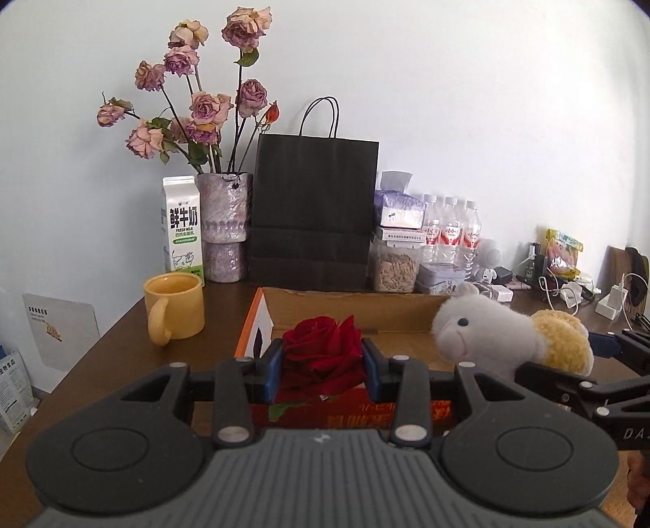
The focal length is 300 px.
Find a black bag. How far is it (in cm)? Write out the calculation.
Position in the image: (312, 186)
Edges: (253, 188), (373, 198)
Apparent size = √((373 - 253)² + (198 - 188)²) = 120 px
Real size ≈ 25.1 cm
Distance from the camera = focal length × real size / apparent size = 300 × 25.1 / 120 = 62.8 cm
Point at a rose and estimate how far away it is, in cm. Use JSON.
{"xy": [321, 358], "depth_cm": 13.0}
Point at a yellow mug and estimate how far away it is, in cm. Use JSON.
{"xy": [172, 295], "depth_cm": 39.3}
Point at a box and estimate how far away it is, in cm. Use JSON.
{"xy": [396, 321], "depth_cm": 49.2}
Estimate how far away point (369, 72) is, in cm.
63.0
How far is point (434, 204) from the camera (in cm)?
72.0
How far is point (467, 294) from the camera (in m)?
0.194
